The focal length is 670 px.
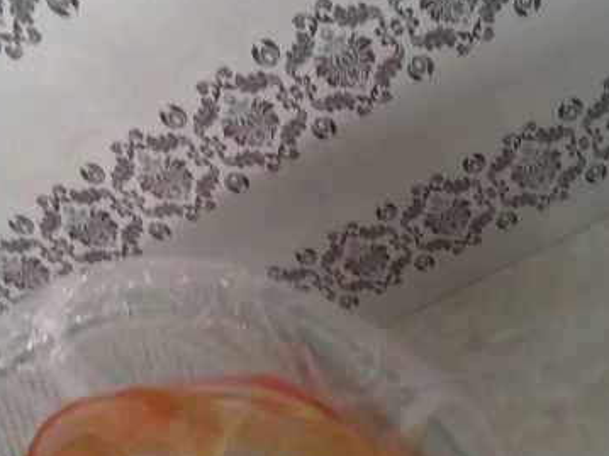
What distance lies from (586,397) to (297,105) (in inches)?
9.23

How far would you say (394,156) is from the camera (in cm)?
39.7

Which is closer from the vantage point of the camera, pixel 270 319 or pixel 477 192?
pixel 270 319

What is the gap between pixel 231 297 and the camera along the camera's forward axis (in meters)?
0.166

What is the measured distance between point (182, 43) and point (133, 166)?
0.079 m

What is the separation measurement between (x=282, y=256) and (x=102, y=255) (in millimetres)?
115

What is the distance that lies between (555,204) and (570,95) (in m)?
0.080

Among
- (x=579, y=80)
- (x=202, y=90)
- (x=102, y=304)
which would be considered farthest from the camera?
(x=579, y=80)

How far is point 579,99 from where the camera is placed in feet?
1.272

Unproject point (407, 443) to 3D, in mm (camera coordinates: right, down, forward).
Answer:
(18, 38, 116)

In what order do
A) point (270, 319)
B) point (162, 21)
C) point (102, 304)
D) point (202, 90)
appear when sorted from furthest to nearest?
point (202, 90) > point (162, 21) > point (102, 304) > point (270, 319)

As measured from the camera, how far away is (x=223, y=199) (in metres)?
0.399

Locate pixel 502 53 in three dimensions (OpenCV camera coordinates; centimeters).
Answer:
(10.3, -9.0, 36.2)

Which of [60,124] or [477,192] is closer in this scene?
[60,124]

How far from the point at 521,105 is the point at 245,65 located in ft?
0.514

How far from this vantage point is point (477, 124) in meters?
0.390

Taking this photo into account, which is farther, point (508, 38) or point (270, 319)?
point (508, 38)

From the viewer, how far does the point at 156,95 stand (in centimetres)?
35.0

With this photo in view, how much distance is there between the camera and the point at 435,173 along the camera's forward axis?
0.409m

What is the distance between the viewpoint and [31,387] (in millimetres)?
228

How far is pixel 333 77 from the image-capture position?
1.174 feet

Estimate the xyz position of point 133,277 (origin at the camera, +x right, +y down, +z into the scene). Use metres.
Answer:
(-0.050, 0.014, 0.192)
